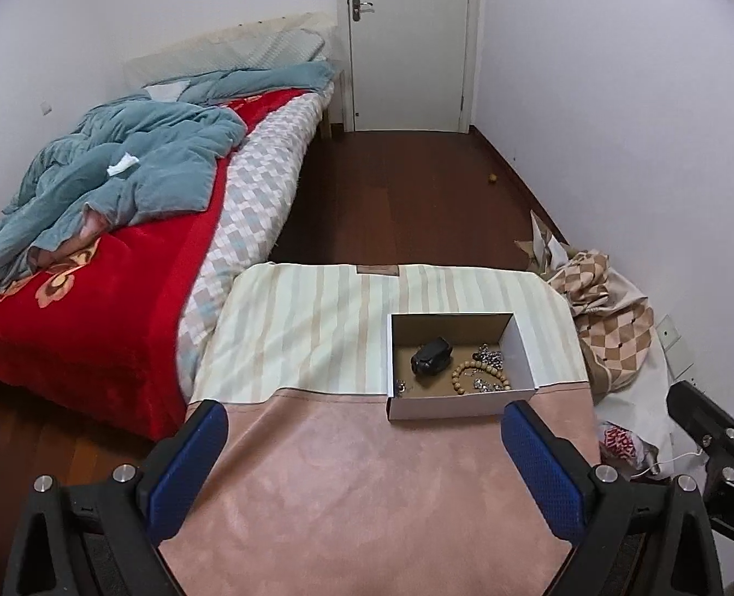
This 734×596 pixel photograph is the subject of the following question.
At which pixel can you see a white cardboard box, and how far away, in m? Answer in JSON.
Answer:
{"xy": [459, 407], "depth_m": 0.373}

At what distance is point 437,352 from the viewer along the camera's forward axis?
0.408 meters

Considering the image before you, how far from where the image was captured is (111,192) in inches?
24.16

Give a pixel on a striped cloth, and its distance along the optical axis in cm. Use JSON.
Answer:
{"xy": [306, 333], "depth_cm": 48.9}

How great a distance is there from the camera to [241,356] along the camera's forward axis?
1.506 ft

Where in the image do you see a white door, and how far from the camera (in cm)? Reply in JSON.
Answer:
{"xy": [407, 33], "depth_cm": 167.1}

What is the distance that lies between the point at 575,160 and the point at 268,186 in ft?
3.785

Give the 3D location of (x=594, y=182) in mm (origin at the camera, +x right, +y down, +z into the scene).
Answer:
(843, -433, 979)

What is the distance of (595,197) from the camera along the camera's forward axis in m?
0.991

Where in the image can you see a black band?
(432, 357)

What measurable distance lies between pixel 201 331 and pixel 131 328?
0.122m

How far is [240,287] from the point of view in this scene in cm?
55.2

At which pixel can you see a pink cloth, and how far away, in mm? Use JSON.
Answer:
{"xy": [371, 507], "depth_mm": 326}

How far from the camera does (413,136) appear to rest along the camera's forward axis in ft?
7.104

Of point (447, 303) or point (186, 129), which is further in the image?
point (186, 129)

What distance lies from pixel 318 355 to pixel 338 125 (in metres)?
2.197

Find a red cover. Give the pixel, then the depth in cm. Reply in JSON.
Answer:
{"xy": [87, 284], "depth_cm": 49.6}

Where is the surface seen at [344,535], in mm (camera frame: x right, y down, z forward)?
(-24, 263, 304)

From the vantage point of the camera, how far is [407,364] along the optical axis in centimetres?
45.6

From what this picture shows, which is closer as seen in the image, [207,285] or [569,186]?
[207,285]

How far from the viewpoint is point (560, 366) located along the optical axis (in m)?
0.441

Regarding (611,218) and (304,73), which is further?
(304,73)

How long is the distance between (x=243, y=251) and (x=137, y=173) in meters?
0.380
